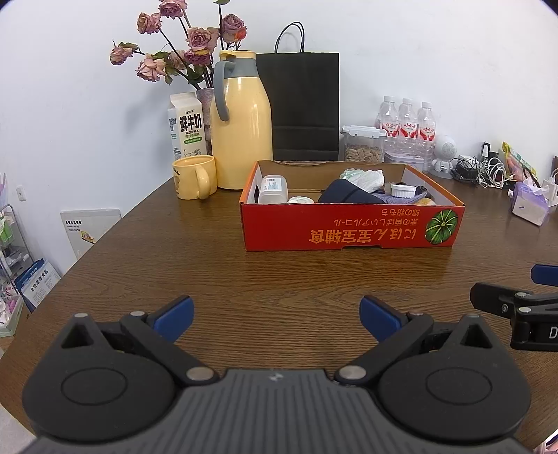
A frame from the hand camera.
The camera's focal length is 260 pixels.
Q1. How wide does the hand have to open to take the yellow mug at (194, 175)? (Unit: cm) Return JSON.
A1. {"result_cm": 9.3}

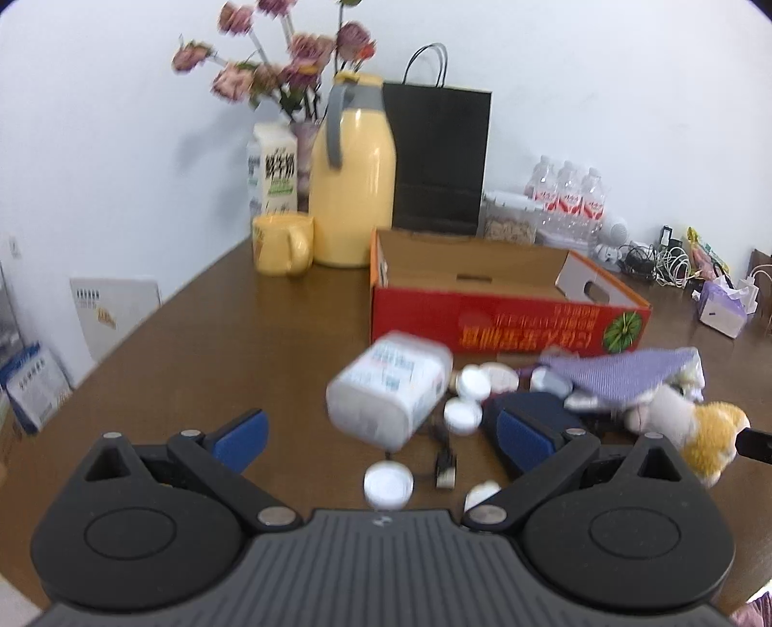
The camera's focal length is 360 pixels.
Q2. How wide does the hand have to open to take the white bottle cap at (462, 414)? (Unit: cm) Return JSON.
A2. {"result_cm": 3.0}

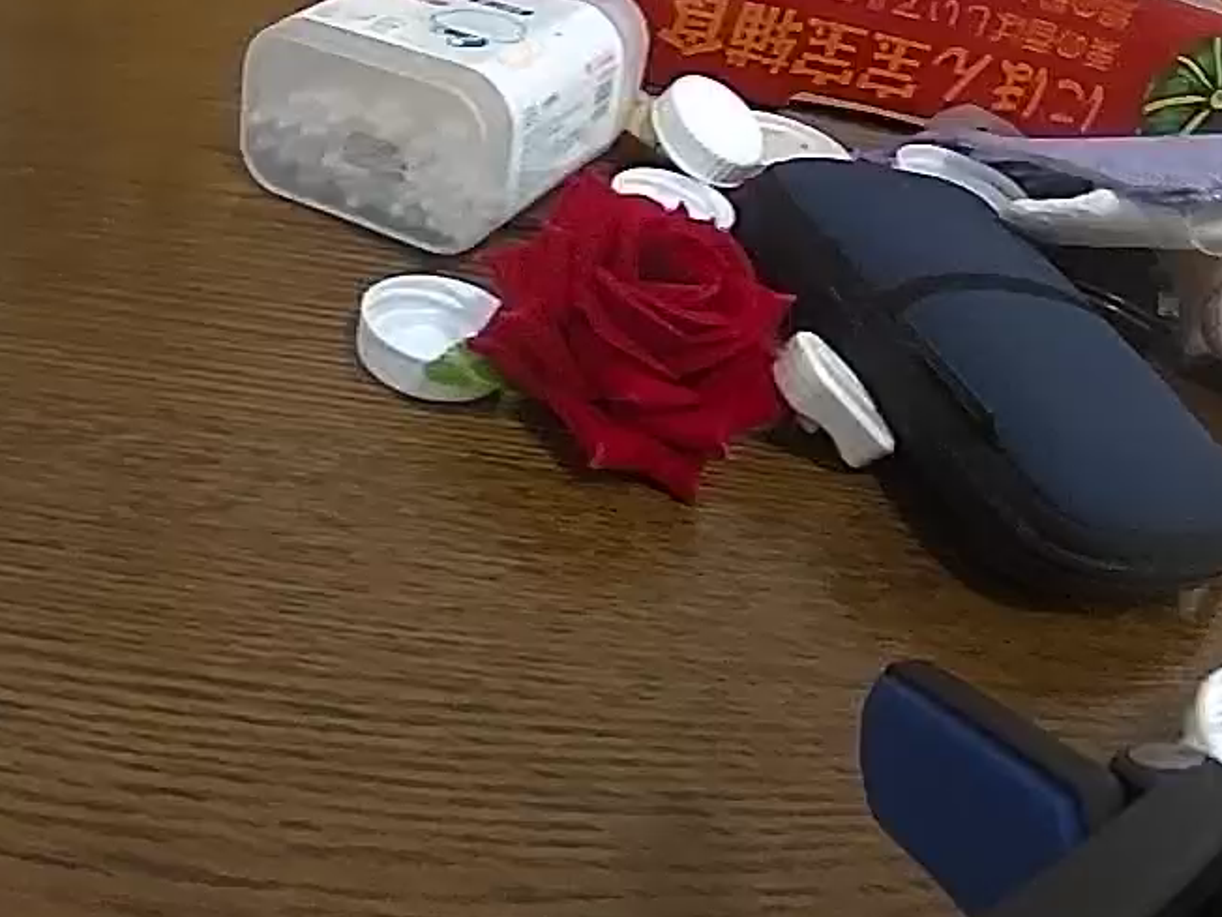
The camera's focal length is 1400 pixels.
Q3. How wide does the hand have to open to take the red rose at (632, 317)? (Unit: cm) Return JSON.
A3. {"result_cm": 5.1}

